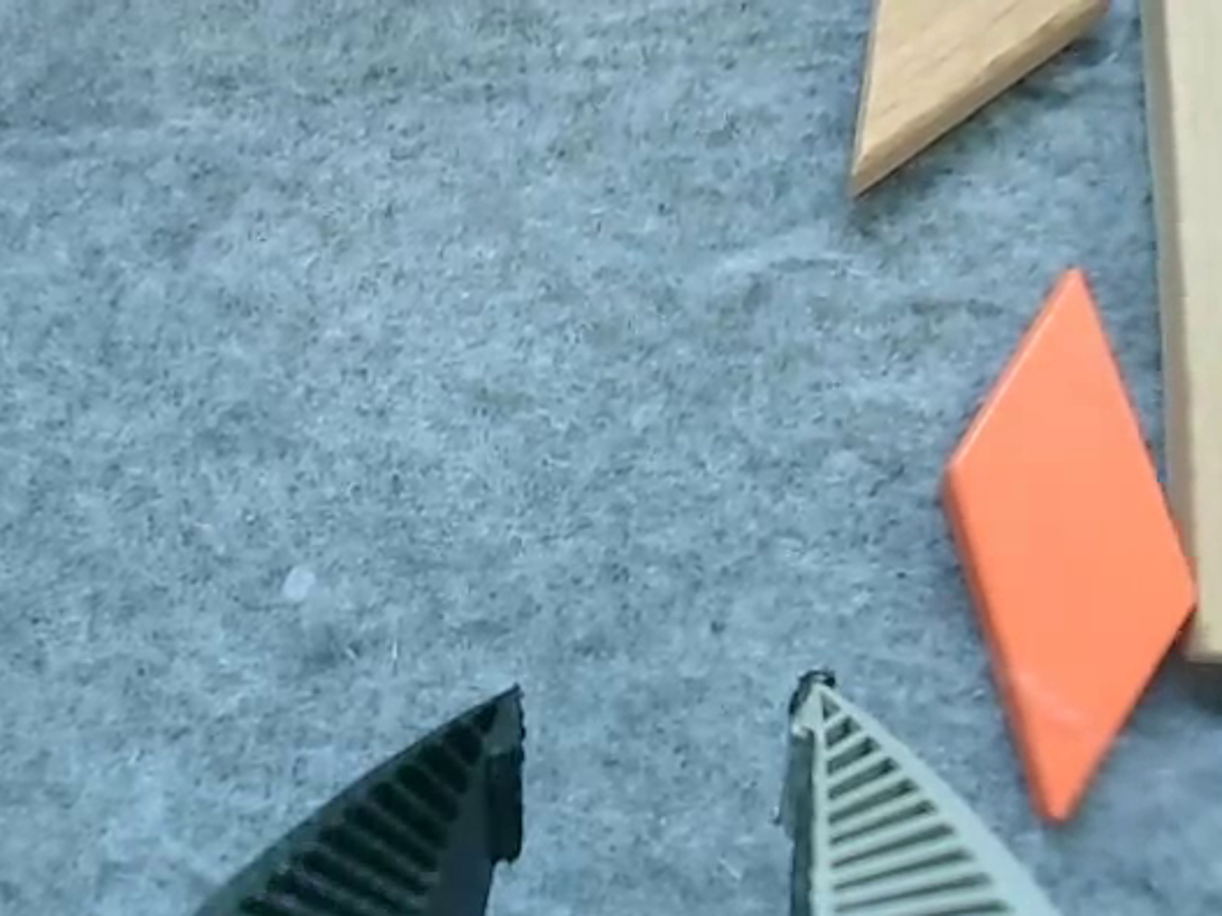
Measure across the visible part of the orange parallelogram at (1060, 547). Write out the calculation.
Physical size ≈ 2.6 cm
Endpoints: (968, 575), (1170, 514)
Apparent size = sqrt((1170 - 968)^2 + (575 - 514)^2) = 211 px
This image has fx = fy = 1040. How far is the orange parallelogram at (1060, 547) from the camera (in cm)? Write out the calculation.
Distance = focal length * physical size / apparent size = 1040 * 2.6 / 211 = 12.8 cm
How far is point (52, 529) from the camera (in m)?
0.171
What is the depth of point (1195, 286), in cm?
14.0
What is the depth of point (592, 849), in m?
0.146
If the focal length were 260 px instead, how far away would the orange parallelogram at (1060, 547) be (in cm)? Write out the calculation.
Distance = focal length * physical size / apparent size = 260 * 2.6 / 211 = 3.2 cm
